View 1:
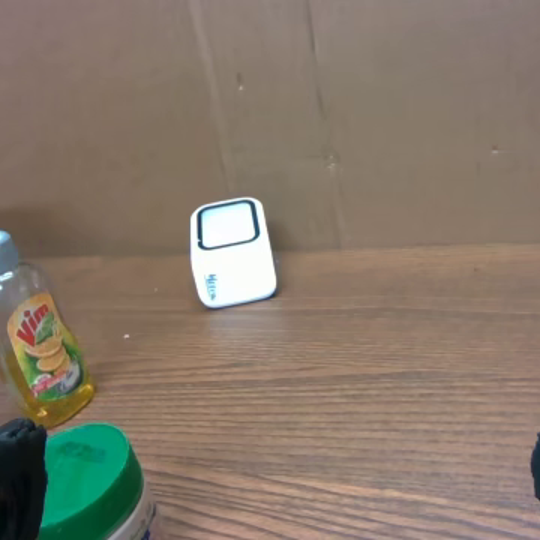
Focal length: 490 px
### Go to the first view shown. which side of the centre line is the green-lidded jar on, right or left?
left

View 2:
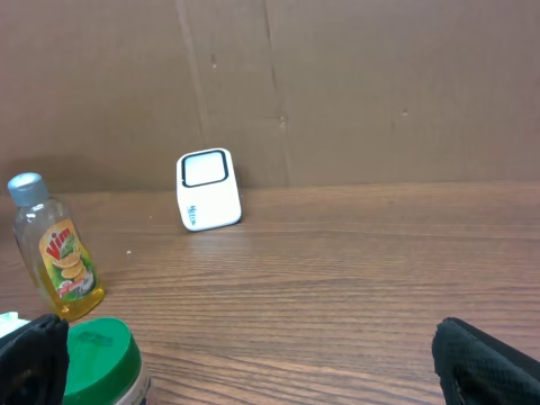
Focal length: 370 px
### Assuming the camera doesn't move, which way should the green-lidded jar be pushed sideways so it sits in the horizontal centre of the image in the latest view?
right

